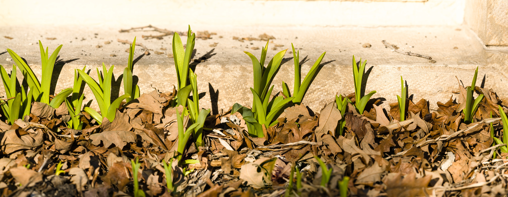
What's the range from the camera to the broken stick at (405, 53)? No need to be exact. 71 centimeters
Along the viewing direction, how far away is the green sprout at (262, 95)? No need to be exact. 61 centimeters
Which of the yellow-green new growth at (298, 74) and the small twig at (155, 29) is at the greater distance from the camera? the small twig
